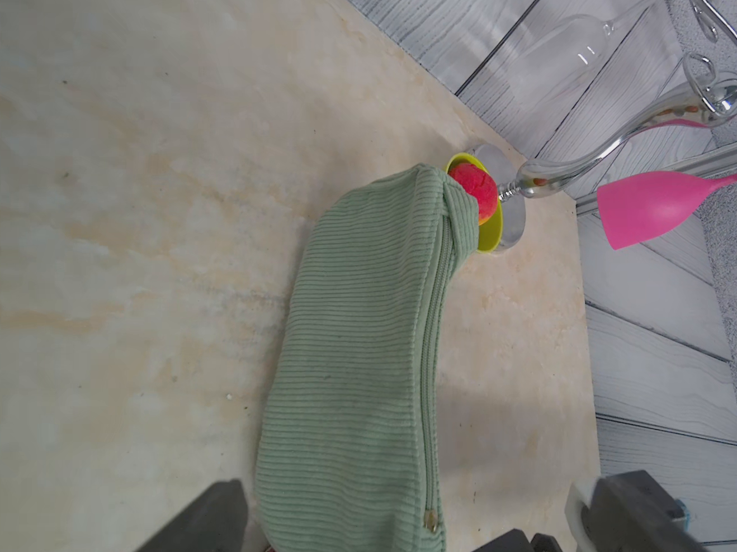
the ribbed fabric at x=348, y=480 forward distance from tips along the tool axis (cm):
9.0
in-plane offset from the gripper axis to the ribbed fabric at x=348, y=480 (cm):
3.6 left, then 11.8 down
